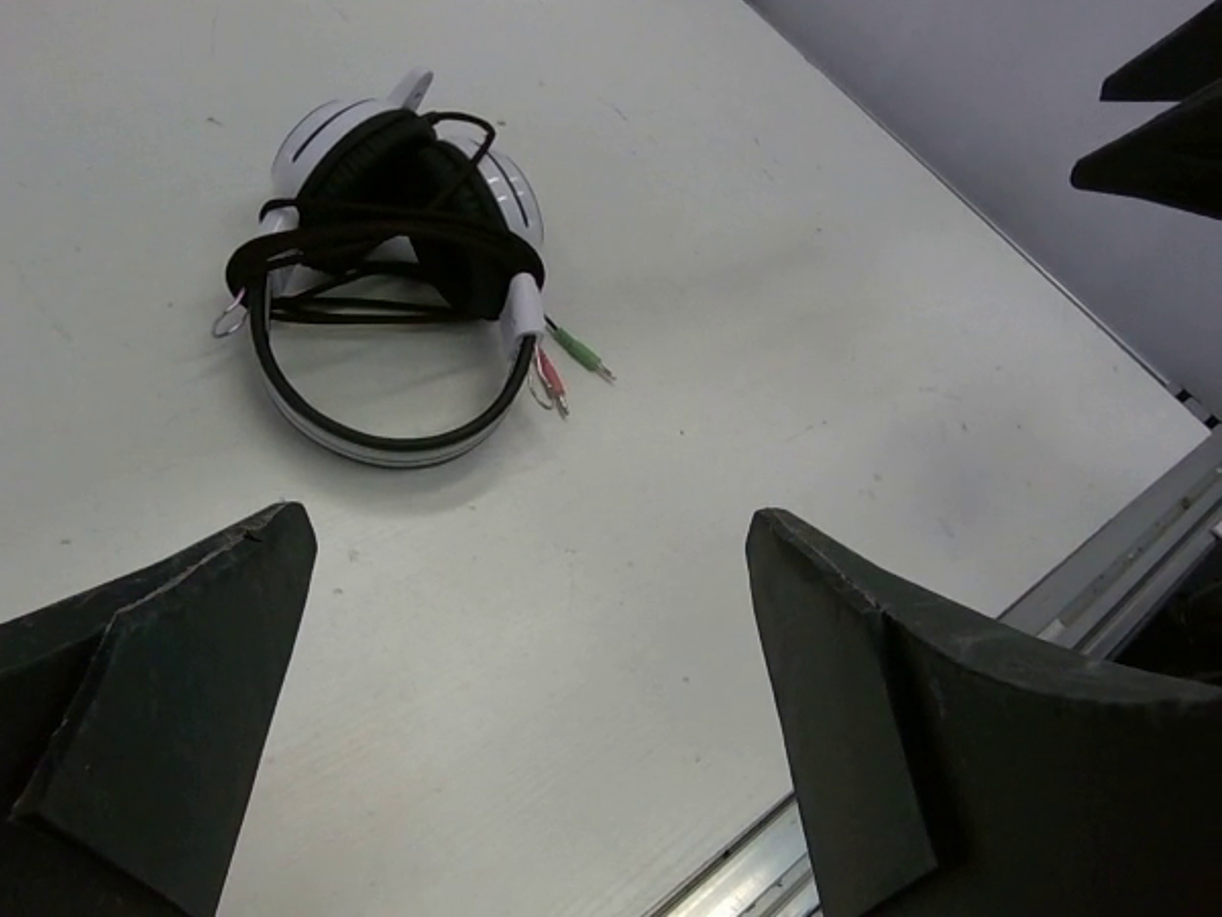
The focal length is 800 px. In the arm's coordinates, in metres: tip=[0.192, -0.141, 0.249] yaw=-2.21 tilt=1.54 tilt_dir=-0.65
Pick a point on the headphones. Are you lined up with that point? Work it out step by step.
Headphones: at (369, 174)
Spot straight below the gripper: (387, 807)
Offset right in the picture ≈ -0.057 m
Offset up in the picture ≈ 0.280 m
Picture right, in the arm's axes = (cos(yaw), sin(yaw)) = (cos(-2.21), sin(-2.21)) = (-0.597, -0.803)
Picture up, in the arm's axes = (-sin(yaw), cos(yaw)) = (0.803, -0.597)
Move = offset right × picture right + offset up × picture up = -0.057 × (-0.597, -0.803) + 0.280 × (0.803, -0.597) = (0.259, -0.121) m
Goal = tip + move = (0.192, -0.141) + (0.259, -0.121) = (0.451, -0.262) m
Distance to move = √(0.259² + (-0.121)²) = 0.286 m
Lined up (within 0.02 m)? 0.286 ≥ 0.02, so no
